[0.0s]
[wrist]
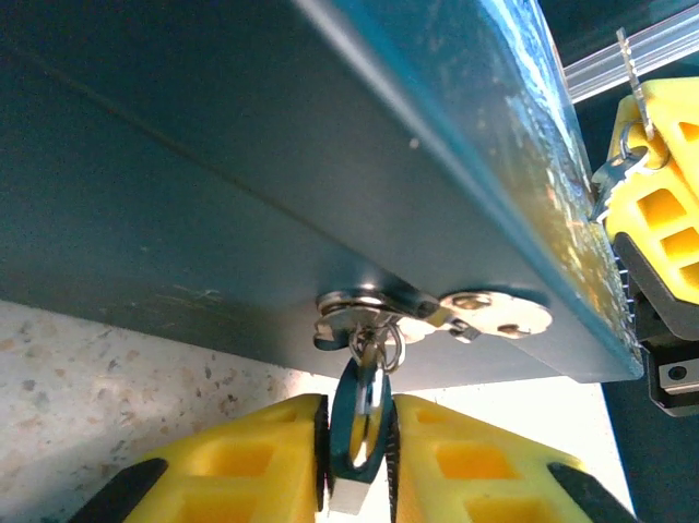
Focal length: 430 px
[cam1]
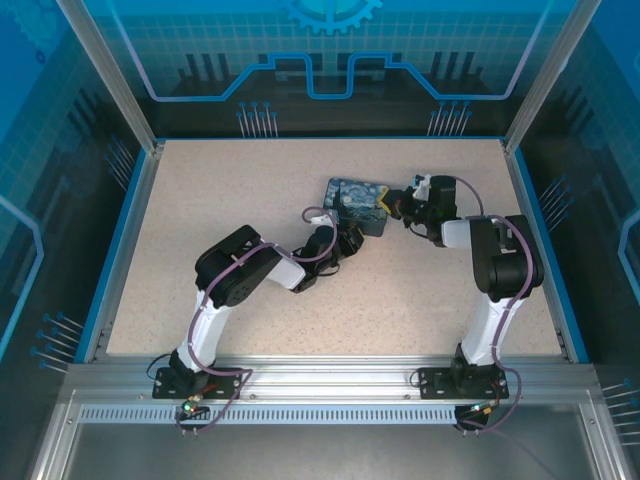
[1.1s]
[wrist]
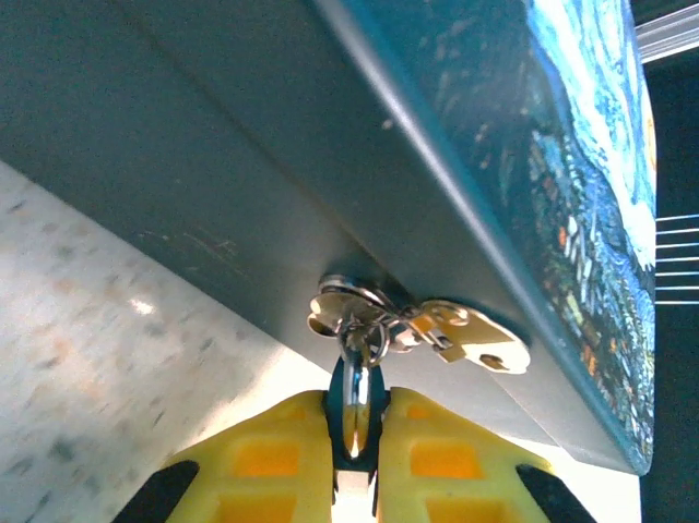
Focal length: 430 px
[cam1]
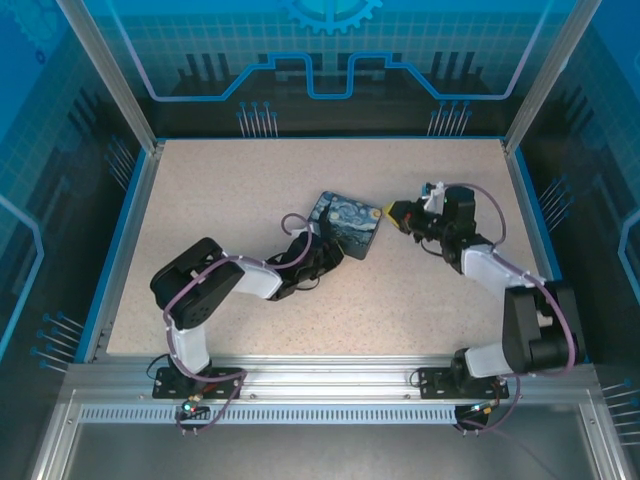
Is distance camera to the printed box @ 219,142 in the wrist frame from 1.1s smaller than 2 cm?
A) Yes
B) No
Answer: B
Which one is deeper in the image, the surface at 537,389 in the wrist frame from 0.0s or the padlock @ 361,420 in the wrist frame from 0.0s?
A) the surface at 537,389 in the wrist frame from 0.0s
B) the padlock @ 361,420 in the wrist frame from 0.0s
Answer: A
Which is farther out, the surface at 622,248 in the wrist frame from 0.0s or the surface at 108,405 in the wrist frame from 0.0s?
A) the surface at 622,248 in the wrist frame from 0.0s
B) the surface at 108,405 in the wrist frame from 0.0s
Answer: A
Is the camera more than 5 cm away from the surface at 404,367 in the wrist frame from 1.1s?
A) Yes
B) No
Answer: A
